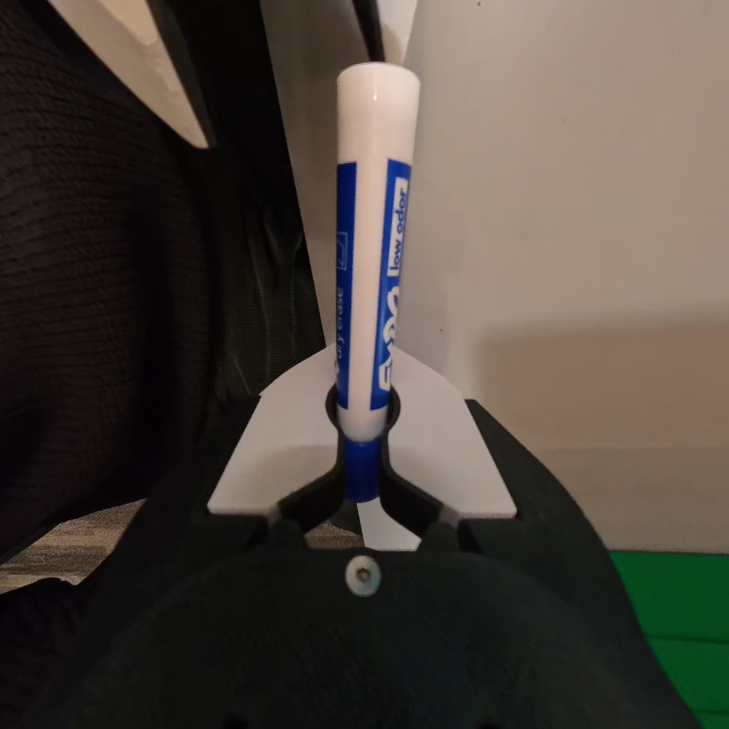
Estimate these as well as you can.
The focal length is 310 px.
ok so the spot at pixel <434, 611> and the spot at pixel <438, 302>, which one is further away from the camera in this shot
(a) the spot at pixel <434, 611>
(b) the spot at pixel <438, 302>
(b) the spot at pixel <438, 302>

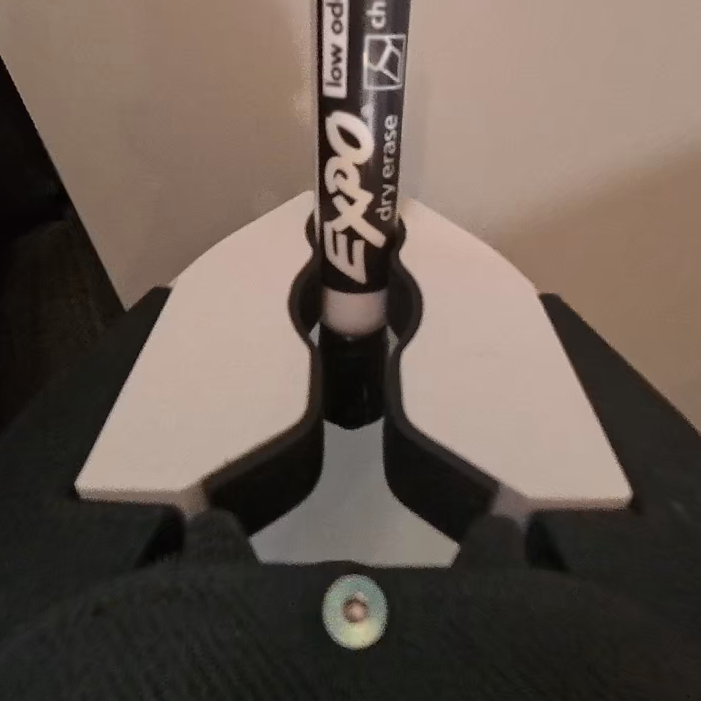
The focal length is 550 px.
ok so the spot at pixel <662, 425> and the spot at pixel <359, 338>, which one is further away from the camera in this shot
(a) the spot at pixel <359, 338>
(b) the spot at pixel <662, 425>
(a) the spot at pixel <359, 338>

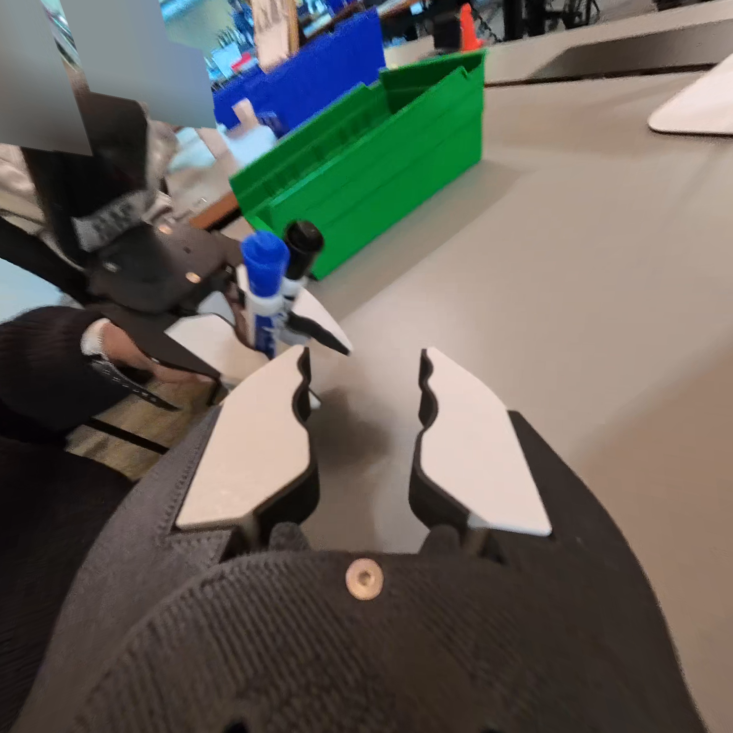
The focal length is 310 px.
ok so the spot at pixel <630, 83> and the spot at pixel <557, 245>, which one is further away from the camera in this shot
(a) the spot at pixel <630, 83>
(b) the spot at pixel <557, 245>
(a) the spot at pixel <630, 83>

